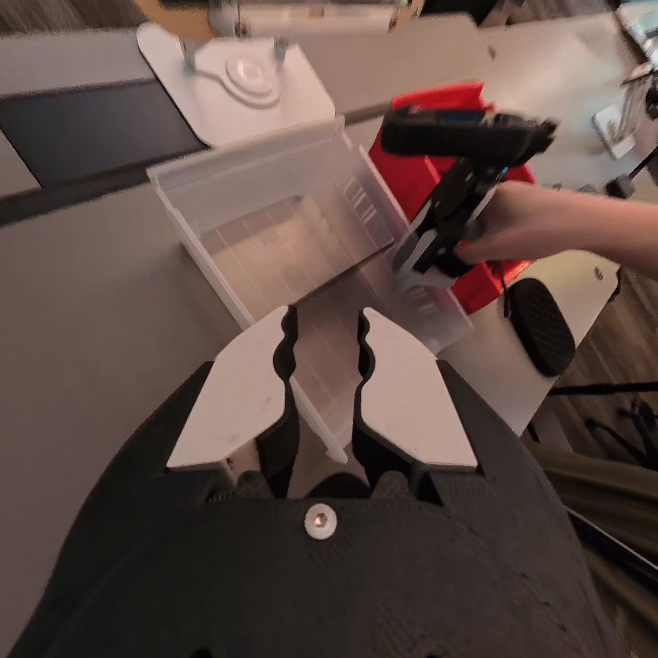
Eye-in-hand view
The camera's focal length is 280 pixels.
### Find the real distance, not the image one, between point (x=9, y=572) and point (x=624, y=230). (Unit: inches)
approximately 21.5 in

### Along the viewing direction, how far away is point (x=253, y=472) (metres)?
approximately 0.061 m

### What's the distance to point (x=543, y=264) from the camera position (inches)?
approximately 23.2 in

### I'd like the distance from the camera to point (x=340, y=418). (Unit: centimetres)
approximately 34.2 cm

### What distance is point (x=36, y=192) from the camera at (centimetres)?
approximately 26.4 cm

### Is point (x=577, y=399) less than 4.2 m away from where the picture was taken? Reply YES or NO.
YES

